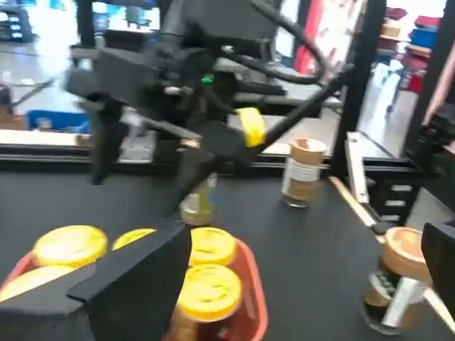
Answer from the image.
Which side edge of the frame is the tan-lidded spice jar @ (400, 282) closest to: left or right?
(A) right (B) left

A

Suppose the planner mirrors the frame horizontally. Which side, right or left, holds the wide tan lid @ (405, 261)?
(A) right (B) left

B

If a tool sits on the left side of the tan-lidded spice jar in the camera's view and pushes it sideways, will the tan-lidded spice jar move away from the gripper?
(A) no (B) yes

B

